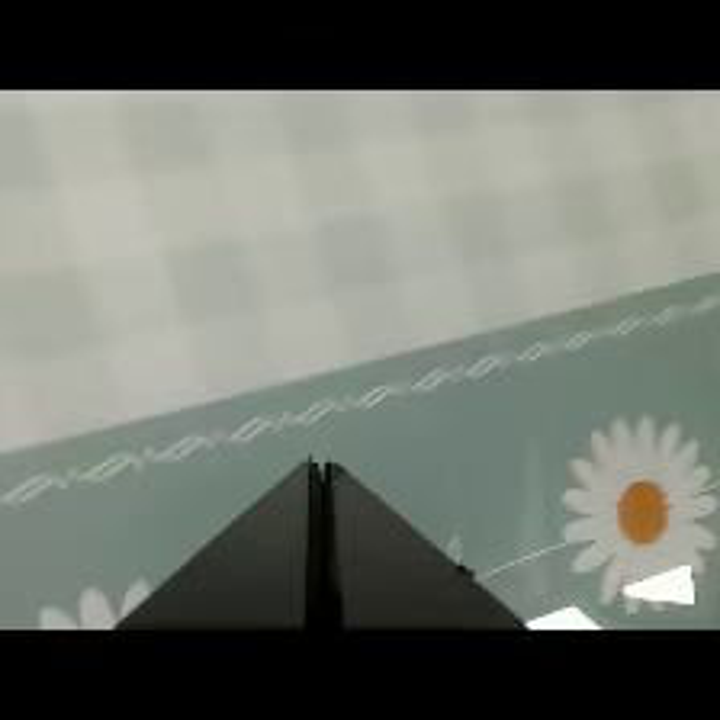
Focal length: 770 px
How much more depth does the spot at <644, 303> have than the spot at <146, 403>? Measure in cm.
12.7 cm
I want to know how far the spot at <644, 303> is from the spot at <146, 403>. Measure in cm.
31.9 cm
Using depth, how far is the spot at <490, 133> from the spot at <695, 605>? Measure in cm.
32.7 cm
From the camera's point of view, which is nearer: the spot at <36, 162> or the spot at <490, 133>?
the spot at <36, 162>
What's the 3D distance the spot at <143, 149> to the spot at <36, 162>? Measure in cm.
5.0 cm
